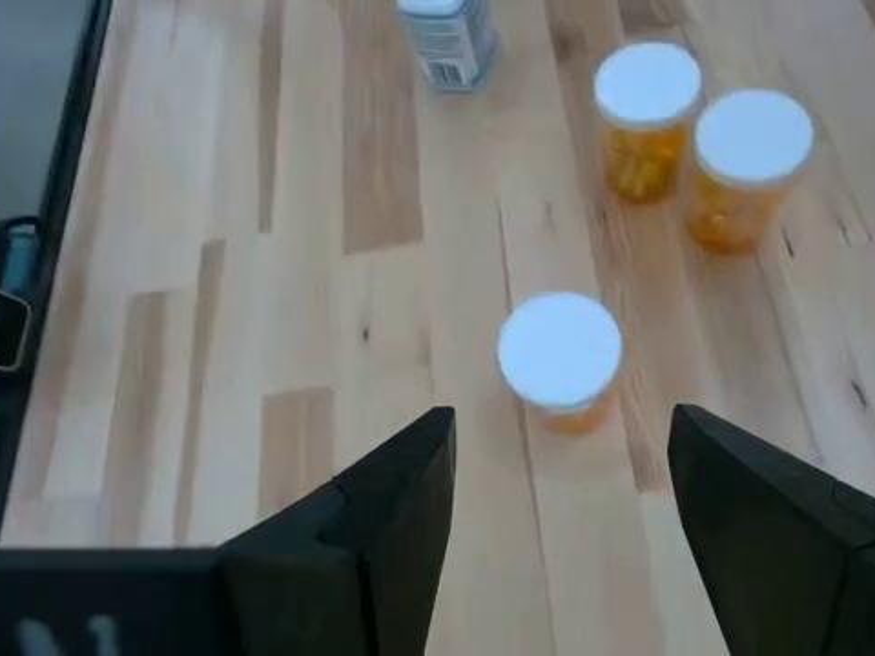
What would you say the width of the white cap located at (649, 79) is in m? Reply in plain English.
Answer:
The estimated width of the white cap located at (649, 79) is 0.045 m.
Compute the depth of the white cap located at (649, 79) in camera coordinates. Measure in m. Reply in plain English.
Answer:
Measured from the camera, the white cap located at (649, 79) is 0.256 m away.
